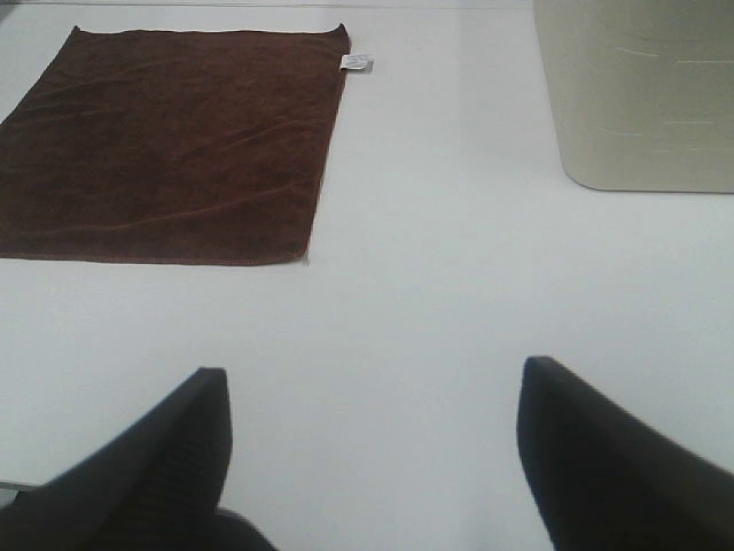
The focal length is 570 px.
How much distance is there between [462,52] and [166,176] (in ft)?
1.07

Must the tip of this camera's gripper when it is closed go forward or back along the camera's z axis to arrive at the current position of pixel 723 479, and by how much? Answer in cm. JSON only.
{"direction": "back", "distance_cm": 4.6}

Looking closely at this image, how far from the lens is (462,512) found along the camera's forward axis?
1.062 feet

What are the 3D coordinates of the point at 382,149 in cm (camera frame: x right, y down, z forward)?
(1.4, -9.4, 51.1)

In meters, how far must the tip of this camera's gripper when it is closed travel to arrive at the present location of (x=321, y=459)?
0.24

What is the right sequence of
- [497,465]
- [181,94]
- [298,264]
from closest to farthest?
[497,465] → [298,264] → [181,94]

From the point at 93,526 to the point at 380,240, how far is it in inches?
15.18

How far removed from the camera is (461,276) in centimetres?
42.5

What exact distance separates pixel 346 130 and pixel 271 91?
0.313ft

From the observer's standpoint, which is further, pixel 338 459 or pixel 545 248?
pixel 545 248

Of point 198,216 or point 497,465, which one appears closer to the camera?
point 497,465

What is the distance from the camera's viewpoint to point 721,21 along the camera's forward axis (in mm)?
329

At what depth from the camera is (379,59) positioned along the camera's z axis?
59.6 centimetres

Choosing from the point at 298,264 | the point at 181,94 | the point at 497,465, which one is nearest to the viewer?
the point at 497,465

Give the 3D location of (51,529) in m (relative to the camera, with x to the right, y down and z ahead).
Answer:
(-0.036, 0.031, 0.066)

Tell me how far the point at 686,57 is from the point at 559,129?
5.60 inches

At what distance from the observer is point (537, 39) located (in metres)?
0.61

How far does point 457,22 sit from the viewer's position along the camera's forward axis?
63.7 cm

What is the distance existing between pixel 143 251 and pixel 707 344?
40.3 cm

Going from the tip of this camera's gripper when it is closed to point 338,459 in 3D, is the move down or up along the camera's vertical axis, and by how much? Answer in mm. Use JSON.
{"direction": "down", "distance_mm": 90}

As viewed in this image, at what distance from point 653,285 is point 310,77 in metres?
0.37

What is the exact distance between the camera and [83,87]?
1.850 feet

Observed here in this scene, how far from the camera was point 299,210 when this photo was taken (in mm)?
466

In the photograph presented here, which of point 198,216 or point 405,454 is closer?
point 405,454

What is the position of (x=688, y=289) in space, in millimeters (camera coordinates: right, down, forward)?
(227, 24, 409)

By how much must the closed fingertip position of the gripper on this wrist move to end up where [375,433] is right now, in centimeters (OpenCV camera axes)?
(0.5, 7.8, 23.3)

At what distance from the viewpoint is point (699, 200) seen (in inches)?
18.17
